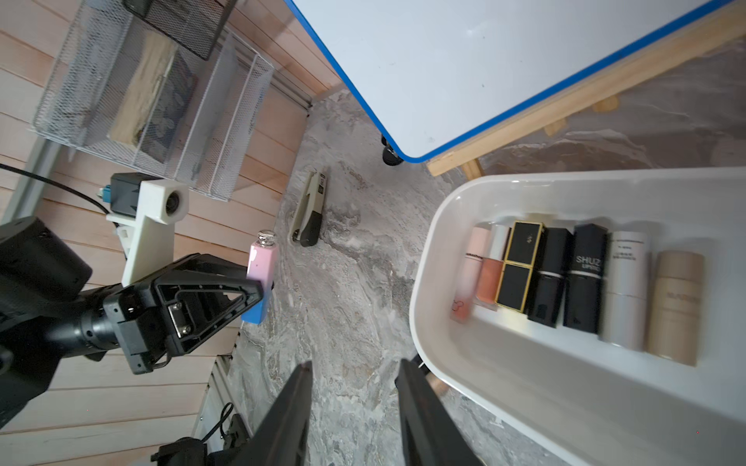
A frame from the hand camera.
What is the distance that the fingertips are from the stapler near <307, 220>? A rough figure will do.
44 centimetres
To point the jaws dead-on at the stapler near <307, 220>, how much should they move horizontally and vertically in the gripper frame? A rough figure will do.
left by 11 centimetres; down by 13 centimetres
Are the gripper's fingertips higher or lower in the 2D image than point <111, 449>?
higher
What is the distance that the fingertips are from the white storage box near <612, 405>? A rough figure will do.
20 centimetres
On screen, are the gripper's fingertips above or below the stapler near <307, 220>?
below
